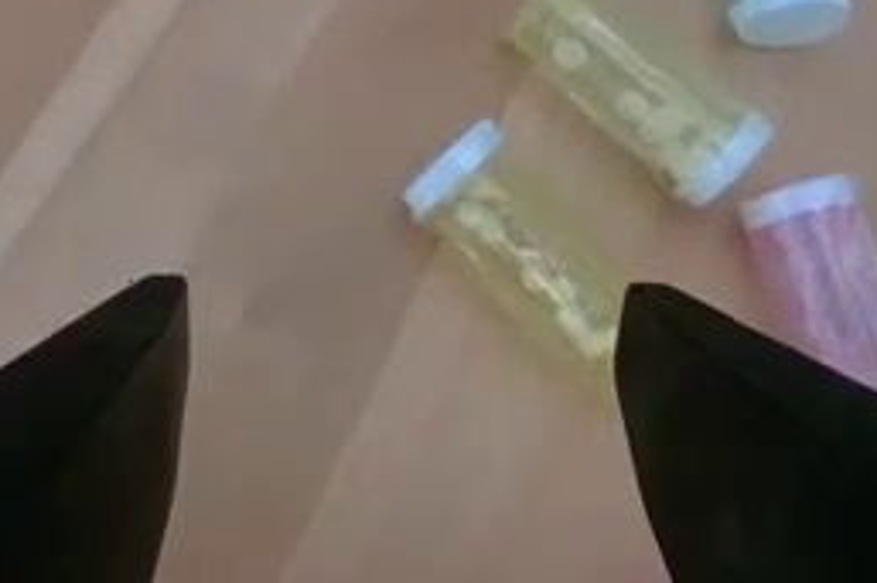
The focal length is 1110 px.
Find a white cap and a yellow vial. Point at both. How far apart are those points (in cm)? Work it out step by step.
White cap: at (476, 148), depth ~ 23.7 cm
Yellow vial: at (650, 97), depth ~ 25.4 cm
Offset in the image plane ~ 4.4 cm
Depth offset = 25.4 - 23.7 = 1.7 cm
Distance = sqrt(offset in the image plane**2 + depth offset**2) = sqrt(4.4**2 + 1.7**2) = 4.7 cm
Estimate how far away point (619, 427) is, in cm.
24.8
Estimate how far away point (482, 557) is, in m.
0.235
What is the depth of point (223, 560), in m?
0.226
